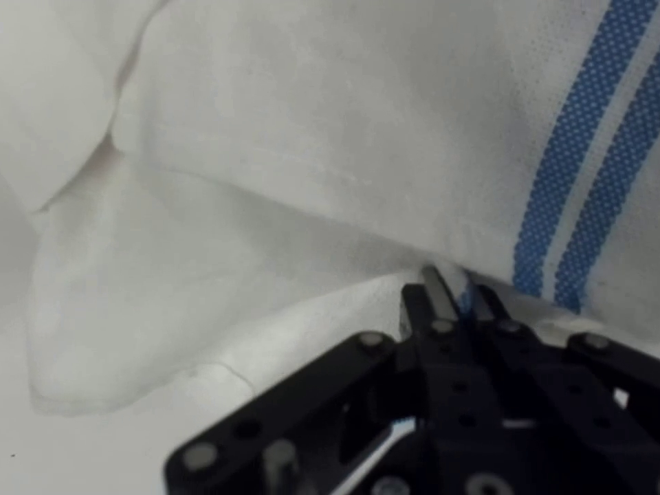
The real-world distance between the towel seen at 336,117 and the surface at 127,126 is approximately 7.9 centimetres.
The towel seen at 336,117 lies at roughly 15.3 centimetres from the camera.
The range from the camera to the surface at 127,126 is 18.2 centimetres.
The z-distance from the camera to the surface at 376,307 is 18.7 centimetres.
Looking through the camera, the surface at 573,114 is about 13.6 centimetres away.
